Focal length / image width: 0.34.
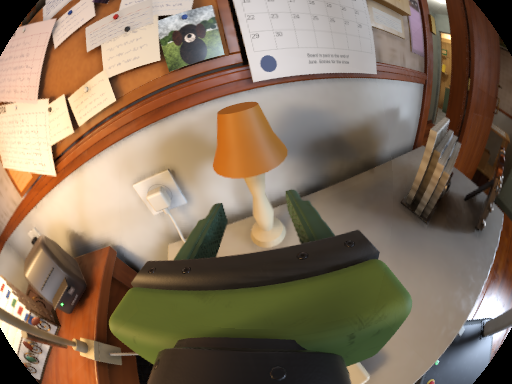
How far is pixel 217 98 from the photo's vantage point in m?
0.235

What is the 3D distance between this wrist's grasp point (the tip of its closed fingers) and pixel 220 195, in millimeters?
184

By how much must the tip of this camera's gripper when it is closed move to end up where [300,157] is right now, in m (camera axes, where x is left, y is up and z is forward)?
(-0.095, 0.089, 0.171)

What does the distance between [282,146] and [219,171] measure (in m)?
0.081

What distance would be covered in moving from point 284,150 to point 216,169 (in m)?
0.085

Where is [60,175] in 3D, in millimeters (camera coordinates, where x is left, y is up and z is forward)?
(389, 33, 187)

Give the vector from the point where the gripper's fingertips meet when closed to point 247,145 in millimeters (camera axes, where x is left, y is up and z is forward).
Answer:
(8, 65, -7)

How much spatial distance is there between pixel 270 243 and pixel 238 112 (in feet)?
0.744

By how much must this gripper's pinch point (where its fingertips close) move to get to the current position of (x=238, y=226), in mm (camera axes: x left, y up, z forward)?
(36, -56, 173)

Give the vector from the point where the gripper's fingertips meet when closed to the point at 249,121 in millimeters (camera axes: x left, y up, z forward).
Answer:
(6, 89, -15)

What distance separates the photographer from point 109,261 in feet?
0.939

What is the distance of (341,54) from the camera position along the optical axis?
0.716 feet

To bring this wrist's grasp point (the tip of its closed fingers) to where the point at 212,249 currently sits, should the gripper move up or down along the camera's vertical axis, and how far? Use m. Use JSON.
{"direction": "down", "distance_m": 0.028}

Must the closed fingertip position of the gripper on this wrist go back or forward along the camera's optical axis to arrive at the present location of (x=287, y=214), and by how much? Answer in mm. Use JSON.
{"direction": "forward", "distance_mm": 172}

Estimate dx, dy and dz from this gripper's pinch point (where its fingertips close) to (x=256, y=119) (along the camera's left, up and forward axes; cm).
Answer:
(-0.1, 9.2, -1.2)

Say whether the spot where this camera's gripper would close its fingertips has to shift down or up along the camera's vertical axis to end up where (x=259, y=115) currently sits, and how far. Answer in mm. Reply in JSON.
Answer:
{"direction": "up", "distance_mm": 98}

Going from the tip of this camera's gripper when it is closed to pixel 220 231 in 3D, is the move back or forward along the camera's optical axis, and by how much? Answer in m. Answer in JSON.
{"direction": "back", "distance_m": 0.030}

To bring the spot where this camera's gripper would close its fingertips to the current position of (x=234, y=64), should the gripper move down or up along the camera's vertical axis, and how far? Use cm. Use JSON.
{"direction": "up", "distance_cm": 20.3}

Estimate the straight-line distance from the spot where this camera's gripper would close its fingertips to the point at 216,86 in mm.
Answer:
181

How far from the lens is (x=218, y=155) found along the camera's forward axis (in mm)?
199
